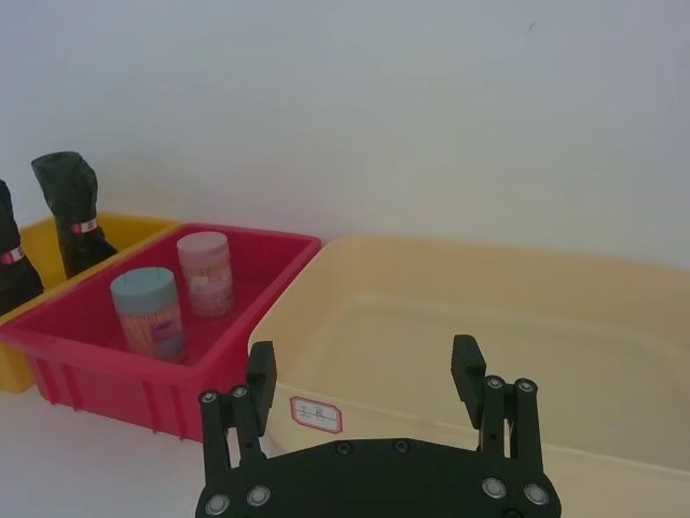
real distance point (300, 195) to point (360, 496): 394 millimetres.
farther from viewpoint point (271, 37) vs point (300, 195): Point (300, 195).
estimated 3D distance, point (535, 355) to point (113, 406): 357 millimetres.
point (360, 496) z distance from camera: 100 millimetres.
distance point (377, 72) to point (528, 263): 235 millimetres.
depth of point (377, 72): 394 millimetres.
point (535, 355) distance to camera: 389 millimetres.
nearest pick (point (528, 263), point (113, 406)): Point (113, 406).
